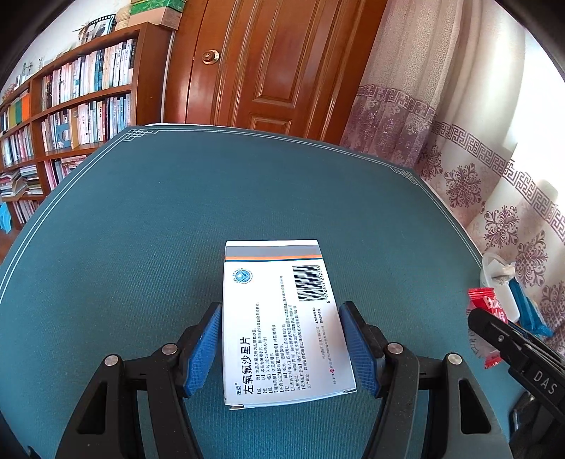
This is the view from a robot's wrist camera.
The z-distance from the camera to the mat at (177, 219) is 203 mm.
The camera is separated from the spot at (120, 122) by 612 mm.
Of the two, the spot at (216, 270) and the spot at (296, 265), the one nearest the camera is the spot at (296, 265).
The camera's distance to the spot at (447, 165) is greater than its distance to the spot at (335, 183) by 105 mm.
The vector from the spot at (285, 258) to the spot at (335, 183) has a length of 238 mm.
